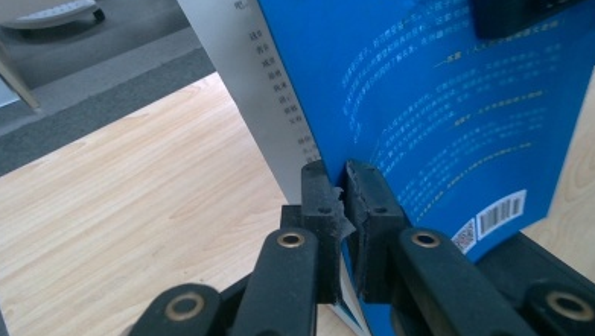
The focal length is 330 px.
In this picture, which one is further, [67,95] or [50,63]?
[50,63]

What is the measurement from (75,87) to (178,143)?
1.285 metres

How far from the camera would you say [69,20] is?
5.203 feet

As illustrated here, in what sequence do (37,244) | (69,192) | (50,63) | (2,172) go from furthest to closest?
1. (50,63)
2. (2,172)
3. (69,192)
4. (37,244)

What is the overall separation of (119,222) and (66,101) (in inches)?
50.43

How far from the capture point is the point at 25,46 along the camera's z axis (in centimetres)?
156.0

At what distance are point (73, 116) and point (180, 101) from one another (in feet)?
3.559

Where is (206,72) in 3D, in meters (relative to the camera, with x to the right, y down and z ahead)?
(-0.398, -0.419, 1.447)

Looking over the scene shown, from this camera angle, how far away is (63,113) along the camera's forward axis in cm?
130.2

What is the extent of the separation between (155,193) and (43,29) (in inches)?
71.50

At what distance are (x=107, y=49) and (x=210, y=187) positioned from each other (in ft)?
5.009

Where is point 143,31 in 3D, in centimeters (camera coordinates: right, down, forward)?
(-76.2, -68.0, 164.5)

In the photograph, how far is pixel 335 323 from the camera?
0.295 m

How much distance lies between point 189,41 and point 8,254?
4.755 feet

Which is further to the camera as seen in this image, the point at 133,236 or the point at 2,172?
the point at 2,172

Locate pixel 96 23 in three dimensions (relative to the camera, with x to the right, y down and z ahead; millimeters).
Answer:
(-1016, -732, 1678)

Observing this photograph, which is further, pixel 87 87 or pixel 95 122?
pixel 87 87

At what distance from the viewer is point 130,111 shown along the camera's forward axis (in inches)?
51.20

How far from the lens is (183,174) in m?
0.395

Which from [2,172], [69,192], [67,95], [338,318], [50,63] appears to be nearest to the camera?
[338,318]

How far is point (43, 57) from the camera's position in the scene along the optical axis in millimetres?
1516

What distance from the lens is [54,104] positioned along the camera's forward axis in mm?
1334

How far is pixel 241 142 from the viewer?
425mm
